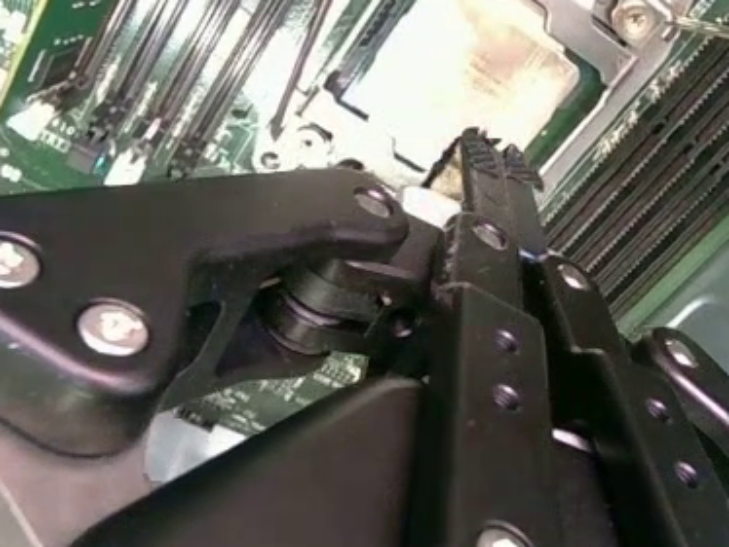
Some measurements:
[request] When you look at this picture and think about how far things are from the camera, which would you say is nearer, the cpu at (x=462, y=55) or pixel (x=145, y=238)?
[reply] pixel (x=145, y=238)
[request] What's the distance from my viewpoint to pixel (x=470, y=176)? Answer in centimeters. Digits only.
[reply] 14
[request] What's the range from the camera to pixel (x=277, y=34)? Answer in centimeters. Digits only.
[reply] 18
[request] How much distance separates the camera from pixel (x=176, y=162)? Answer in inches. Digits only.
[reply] 8
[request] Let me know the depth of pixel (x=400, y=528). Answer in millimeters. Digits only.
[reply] 70
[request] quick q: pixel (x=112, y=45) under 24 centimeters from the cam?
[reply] yes
